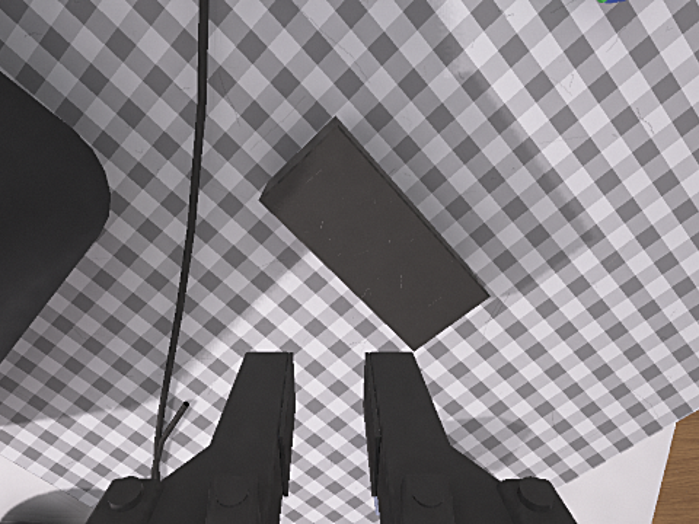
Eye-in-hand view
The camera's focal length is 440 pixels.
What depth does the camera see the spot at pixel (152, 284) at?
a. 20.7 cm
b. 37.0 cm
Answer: a. 20.7 cm
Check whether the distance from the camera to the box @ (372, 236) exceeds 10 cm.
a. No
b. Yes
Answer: b. Yes
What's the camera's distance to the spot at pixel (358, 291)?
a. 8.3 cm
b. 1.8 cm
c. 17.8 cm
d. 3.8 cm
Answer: c. 17.8 cm
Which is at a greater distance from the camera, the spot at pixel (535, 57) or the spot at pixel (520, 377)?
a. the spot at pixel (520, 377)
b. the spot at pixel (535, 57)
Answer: a. the spot at pixel (520, 377)
